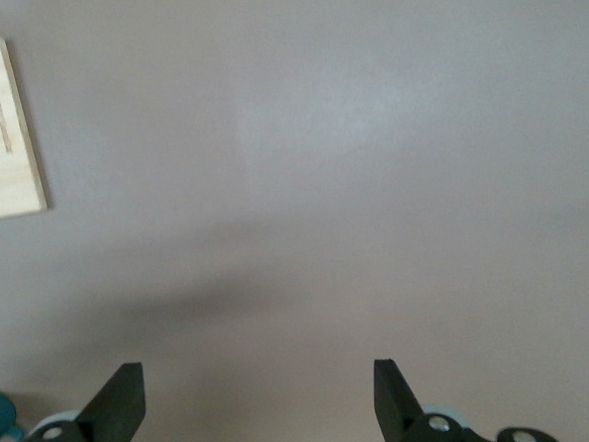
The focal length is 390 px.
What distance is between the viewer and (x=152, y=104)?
54.3 cm

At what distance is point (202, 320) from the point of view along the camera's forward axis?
589 millimetres

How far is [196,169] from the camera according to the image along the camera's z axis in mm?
557

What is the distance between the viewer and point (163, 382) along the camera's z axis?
602 millimetres

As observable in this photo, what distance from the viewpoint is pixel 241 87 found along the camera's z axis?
1.777 ft

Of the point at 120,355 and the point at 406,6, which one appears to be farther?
the point at 120,355

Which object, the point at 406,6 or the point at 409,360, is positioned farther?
the point at 409,360

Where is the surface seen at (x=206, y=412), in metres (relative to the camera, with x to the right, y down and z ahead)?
(-0.139, 0.302, 0.611)

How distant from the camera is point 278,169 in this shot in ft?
1.83

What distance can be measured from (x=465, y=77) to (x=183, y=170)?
415mm

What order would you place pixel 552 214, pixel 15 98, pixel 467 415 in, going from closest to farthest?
pixel 15 98
pixel 552 214
pixel 467 415

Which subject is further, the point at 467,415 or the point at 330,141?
the point at 467,415

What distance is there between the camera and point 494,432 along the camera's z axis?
62.0 centimetres

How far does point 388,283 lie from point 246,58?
0.38 meters

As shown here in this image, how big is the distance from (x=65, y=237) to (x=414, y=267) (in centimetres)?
51.9

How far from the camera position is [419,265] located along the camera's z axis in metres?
0.58

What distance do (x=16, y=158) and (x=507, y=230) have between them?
27.86 inches

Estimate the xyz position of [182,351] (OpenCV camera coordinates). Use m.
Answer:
(-0.173, 0.201, 0.595)

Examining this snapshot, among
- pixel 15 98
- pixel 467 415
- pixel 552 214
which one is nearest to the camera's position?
pixel 15 98

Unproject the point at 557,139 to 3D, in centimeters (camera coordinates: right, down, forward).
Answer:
(37.2, -11.6, 55.7)

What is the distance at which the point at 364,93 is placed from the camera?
54.5cm

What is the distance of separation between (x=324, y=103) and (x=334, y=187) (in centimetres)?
11.8

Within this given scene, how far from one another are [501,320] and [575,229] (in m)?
0.17
